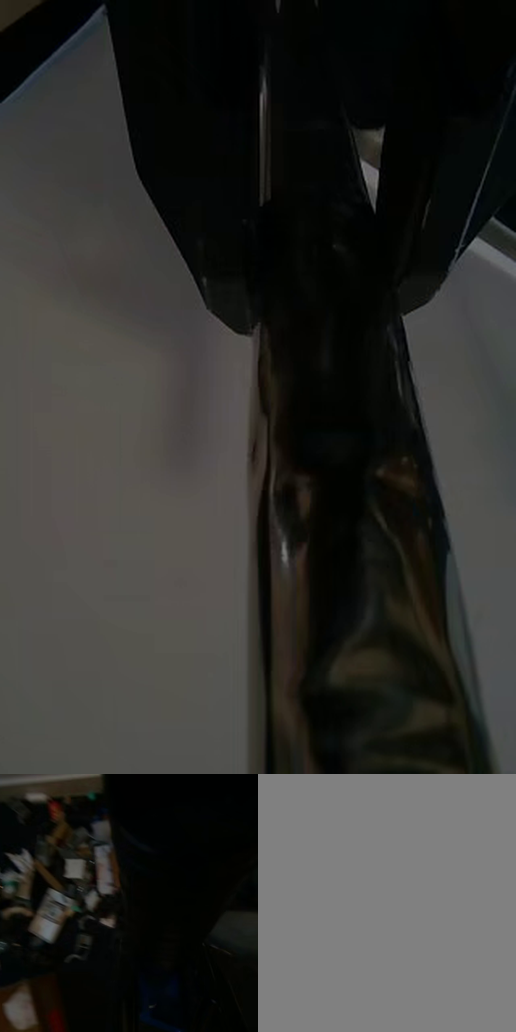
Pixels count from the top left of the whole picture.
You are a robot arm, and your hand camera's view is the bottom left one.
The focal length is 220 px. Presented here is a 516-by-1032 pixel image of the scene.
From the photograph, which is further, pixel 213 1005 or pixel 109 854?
pixel 109 854

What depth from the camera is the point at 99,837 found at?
71.4cm

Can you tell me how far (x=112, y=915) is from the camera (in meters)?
0.716

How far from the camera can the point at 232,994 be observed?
64 mm

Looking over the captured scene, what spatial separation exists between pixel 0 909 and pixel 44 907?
0.136m

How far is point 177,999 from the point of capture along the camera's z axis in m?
0.076

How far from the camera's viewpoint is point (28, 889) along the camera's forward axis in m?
0.712

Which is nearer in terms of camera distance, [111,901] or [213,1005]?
[213,1005]

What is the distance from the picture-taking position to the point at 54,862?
2.374 feet

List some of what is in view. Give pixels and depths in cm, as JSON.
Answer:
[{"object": "litter", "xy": [54, 908], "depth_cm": 72.0}]

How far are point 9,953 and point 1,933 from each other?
0.085 metres

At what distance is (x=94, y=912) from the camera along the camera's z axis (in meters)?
0.717

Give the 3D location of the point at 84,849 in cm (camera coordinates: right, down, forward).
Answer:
(-15.3, -18.1, 74.4)

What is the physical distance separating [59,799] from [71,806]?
99 millimetres

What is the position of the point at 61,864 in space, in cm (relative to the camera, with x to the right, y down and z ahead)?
(-22.3, -12.9, 72.4)

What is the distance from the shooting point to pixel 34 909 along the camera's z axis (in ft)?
2.441

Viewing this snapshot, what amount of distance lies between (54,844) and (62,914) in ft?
0.779
